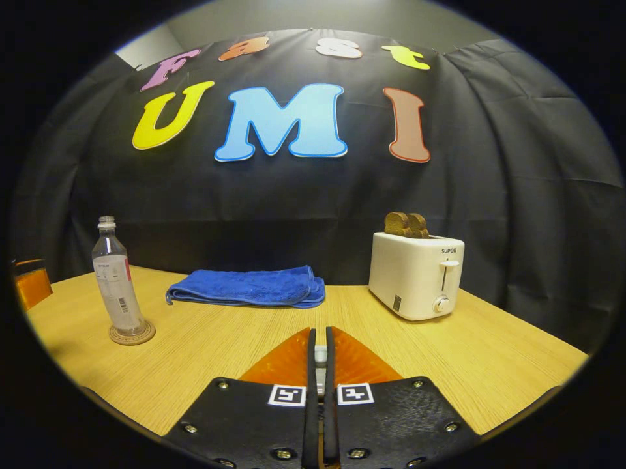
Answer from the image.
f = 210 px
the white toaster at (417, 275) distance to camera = 29.9 centimeters
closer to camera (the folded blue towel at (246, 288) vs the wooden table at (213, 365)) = the wooden table
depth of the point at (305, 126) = 49.0 centimeters
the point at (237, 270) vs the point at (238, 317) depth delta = 20.1 centimeters
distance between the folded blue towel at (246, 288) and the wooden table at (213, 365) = 22.9 centimeters
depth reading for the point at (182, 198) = 49.2 centimeters
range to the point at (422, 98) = 49.8 centimeters
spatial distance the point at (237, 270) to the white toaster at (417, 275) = 44.0 centimeters
